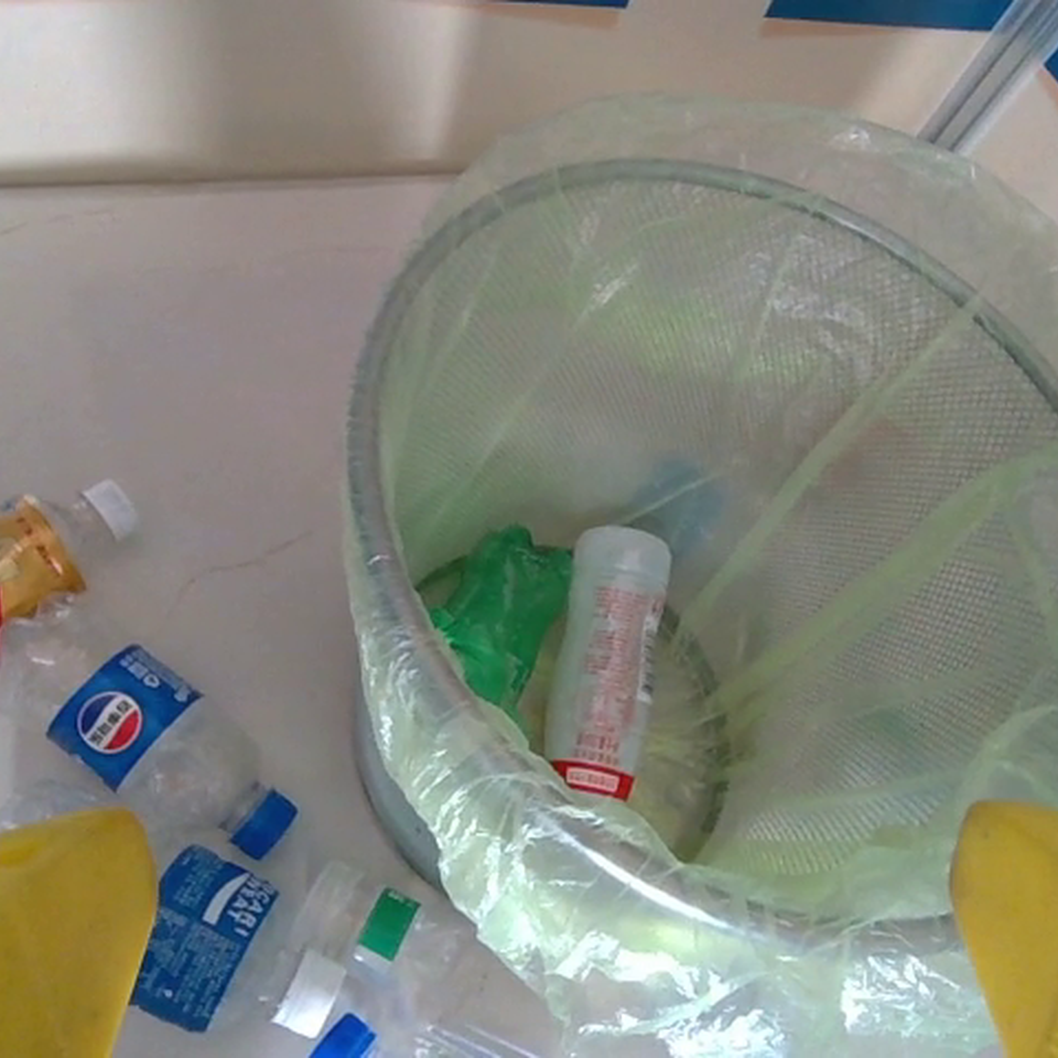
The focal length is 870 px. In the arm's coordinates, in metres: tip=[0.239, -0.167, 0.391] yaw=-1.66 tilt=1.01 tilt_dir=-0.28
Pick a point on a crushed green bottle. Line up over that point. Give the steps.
Crushed green bottle: pixel (492, 618)
Going straight down, the gripper lands at: (332, 992)
Error right in the image ~ 0.065 m
Error up in the image ~ 0.179 m
Image right, in the arm's axes = (cos(yaw), sin(yaw)) = (cos(-1.66), sin(-1.66)) = (-0.089, -0.996)
Image up, in the arm's axes = (-sin(yaw), cos(yaw)) = (0.996, -0.089)
Move = error right * image right + error up * image up = 0.065 * (-0.089, -0.996) + 0.179 * (0.996, -0.089) = (0.172, -0.081) m
Goal = tip + move = (0.239, -0.167) + (0.172, -0.081) = (0.411, -0.248) m
Distance to move = sqrt(0.172**2 + (-0.081)**2) = 0.190 m
Lined up to begin with (within 0.02 m)? 0.190 >= 0.02, so no
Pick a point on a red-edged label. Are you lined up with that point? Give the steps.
Red-edged label: pixel (602, 673)
Going straight down, the gripper lands at: (332, 992)
Error right in the image ~ 0.122 m
Error up in the image ~ 0.148 m
Image right, in the arm's axes = (cos(yaw), sin(yaw)) = (cos(-1.66), sin(-1.66)) = (-0.089, -0.996)
Image up, in the arm's axes = (-sin(yaw), cos(yaw)) = (0.996, -0.089)
Move = error right * image right + error up * image up = 0.122 * (-0.089, -0.996) + 0.148 * (0.996, -0.089) = (0.137, -0.135) m
Goal = tip + move = (0.239, -0.167) + (0.137, -0.135) = (0.376, -0.302) m
Distance to move = sqrt(0.137**2 + (-0.135)**2) = 0.192 m
Lined up (within 0.02 m)? 0.192 >= 0.02, so no
